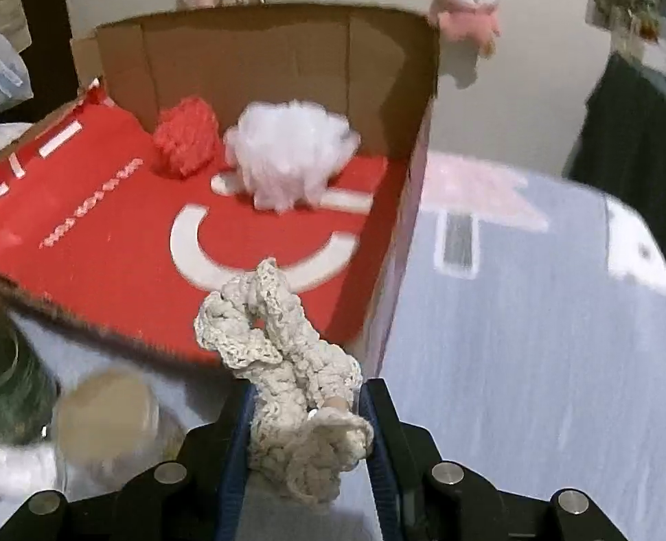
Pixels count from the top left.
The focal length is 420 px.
How far away from the viewer does the point at x=279, y=130 sit, in inches? The depth of the point at x=279, y=130 is 11.7 inches.
What's the depth of the white fluffy ball at x=292, y=157 in this frame, in inches? (Use 'none' if it's out of view.) The depth at the white fluffy ball at x=292, y=157 is 11.6 inches.
